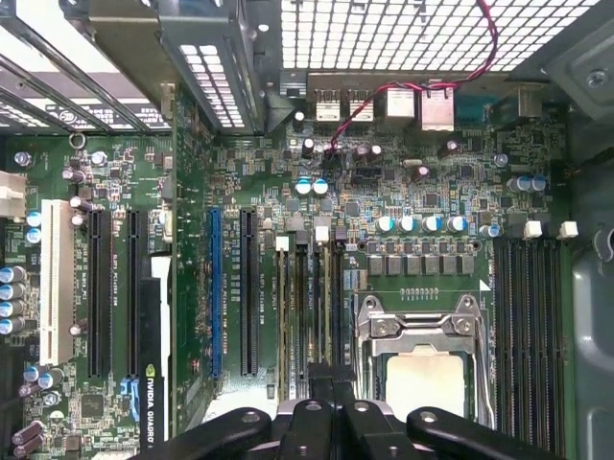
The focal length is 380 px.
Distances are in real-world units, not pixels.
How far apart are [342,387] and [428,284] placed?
10.0 centimetres

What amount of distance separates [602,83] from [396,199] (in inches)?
4.06

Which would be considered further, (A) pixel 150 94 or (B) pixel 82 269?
(B) pixel 82 269

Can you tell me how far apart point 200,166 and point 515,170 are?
178mm

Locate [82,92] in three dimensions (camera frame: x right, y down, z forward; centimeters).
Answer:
(-9.4, -6.0, 15.8)

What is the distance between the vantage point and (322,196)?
0.21 meters

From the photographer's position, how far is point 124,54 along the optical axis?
12.2cm

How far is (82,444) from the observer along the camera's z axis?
20.6cm

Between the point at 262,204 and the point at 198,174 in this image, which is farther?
the point at 262,204

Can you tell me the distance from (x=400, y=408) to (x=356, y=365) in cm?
3.3

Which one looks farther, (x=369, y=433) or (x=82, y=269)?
(x=82, y=269)

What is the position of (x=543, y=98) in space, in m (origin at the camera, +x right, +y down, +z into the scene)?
(0.134, -0.077, 0.211)

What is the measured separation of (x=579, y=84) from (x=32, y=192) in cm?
27.9

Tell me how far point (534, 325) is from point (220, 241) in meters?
0.18

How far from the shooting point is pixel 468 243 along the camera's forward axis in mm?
218

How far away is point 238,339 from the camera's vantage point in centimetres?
21.2

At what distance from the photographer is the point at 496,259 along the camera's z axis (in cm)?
21.7

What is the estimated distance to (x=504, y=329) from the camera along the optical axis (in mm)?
213

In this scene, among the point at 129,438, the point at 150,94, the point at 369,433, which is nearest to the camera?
the point at 369,433

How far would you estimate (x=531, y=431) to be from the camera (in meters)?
0.21

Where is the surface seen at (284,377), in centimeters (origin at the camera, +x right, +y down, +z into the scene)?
(-1.1, 7.7, 20.7)

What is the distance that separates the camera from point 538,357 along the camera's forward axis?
0.698 feet

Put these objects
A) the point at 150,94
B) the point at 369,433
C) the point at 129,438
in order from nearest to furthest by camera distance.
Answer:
the point at 369,433
the point at 150,94
the point at 129,438
